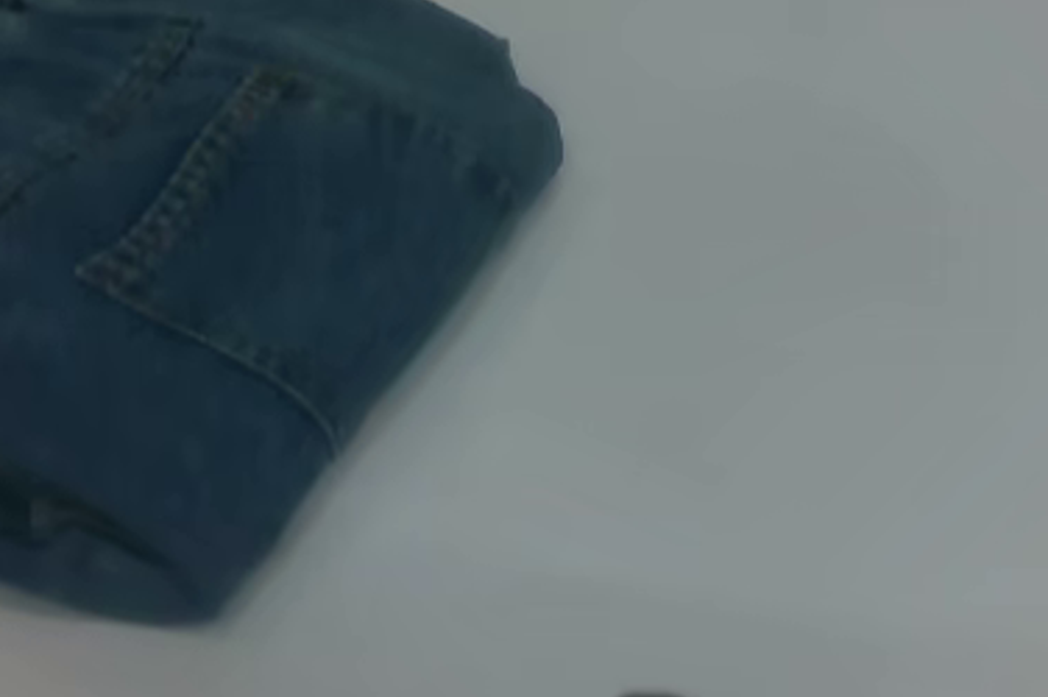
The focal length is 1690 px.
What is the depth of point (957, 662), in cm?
49.8
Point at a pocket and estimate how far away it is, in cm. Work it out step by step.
Location: (327, 218)
Edge pixels: (184, 151), (437, 320)
Size in the image = √((437 - 184)² + (320 - 151)²) = 304 px
True size ≈ 10.3 cm
Depth = focal length · true size / size in the image = 1690 · 10.3 / 304 = 57.3 cm
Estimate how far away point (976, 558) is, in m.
0.522
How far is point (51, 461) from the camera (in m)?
0.486
